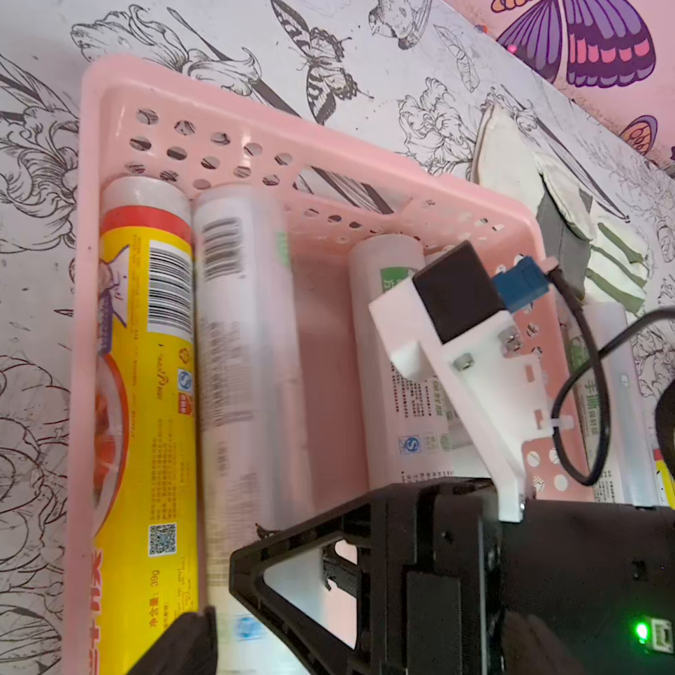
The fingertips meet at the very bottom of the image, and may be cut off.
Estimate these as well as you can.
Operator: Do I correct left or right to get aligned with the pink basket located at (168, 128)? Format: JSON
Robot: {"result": "left"}
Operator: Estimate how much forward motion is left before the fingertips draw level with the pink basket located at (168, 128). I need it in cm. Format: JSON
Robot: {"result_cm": 15.5}
